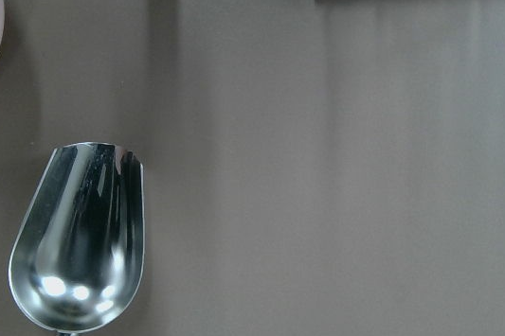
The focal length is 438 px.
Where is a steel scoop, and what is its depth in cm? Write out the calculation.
Location: (85, 239)
Opposite edges: (9, 265), (125, 309)
Apparent size = √((125 - 9)² + (309 - 265)²) = 124 px
Actual size ≈ 9.1 cm
Depth = focal length × actual size / apparent size = 438 × 9.1 / 124 = 32.1 cm
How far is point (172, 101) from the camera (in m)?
0.36
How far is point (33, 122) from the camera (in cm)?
35.7
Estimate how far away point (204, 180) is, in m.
0.37
